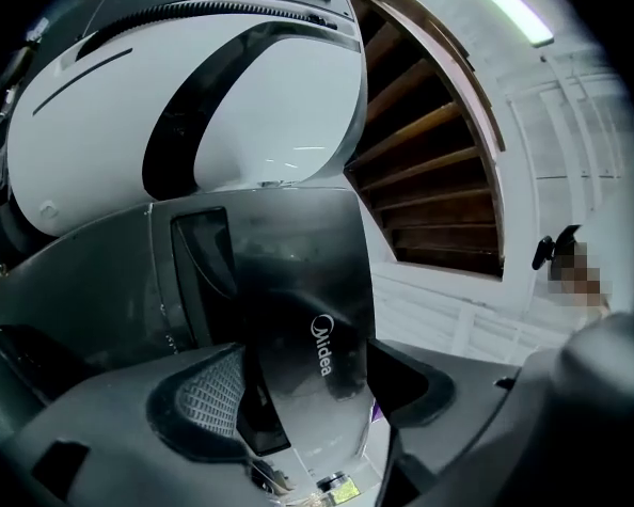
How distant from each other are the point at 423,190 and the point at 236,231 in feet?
4.889

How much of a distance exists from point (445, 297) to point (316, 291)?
1797mm

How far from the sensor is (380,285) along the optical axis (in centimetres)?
244.3

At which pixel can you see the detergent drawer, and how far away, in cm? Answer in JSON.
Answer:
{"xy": [302, 298], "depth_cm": 8.9}

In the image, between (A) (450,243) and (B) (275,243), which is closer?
(B) (275,243)

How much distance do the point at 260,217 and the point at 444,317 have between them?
2181mm

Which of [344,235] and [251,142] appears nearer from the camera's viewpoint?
[344,235]

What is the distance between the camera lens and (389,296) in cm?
230.3

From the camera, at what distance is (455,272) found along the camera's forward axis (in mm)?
1239

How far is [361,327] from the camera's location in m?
0.101

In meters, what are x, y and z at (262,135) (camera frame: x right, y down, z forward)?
(-0.090, -0.204, 0.233)

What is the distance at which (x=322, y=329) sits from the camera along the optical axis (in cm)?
9.2

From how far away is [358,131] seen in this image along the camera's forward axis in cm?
31.9

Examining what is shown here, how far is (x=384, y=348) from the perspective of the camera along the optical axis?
7.4 centimetres

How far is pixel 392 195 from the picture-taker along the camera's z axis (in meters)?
1.442

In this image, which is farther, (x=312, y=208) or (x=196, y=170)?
(x=196, y=170)

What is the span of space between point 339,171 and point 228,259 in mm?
498

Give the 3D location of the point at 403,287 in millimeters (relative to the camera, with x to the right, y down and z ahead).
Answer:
(1041, 398, 1786)
